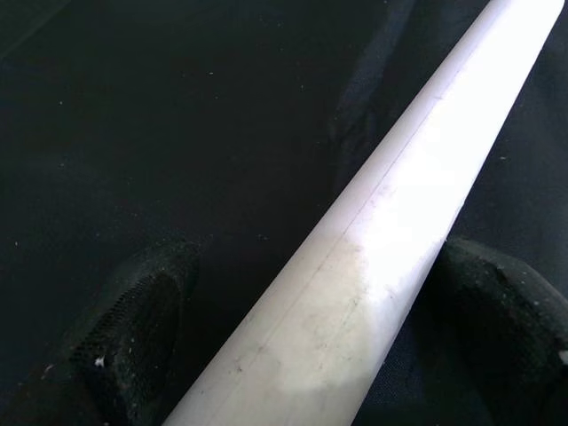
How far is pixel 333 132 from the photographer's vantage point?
0.435ft

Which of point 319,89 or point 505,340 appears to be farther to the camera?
point 319,89

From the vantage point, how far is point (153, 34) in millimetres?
164

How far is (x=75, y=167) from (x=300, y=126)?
3.35 inches

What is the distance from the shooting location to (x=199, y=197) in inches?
4.92

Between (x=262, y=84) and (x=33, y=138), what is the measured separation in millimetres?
93

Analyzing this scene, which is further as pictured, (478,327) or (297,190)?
(297,190)

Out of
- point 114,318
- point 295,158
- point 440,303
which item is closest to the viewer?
point 114,318

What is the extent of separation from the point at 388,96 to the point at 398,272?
0.082 m

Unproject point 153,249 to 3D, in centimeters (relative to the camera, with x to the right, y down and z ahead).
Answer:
(-3.1, 1.0, 8.8)

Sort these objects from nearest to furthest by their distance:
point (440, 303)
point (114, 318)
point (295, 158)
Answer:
point (114, 318) → point (440, 303) → point (295, 158)

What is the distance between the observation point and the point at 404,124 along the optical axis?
0.106 m

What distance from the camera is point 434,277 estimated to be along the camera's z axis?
9.3 centimetres

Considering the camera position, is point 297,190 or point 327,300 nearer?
point 327,300

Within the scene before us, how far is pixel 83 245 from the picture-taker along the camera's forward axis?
4.72 inches

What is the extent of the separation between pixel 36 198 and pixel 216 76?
82mm

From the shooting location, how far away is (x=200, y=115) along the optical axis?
141mm

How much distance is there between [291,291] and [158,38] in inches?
5.46

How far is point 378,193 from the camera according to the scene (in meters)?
0.091

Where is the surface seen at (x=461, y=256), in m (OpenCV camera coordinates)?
(0.042, 0.011, 0.085)

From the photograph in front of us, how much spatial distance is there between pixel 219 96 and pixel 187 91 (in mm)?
14

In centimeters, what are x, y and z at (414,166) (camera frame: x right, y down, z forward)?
(3.5, -1.1, 9.4)

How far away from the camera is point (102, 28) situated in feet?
0.550
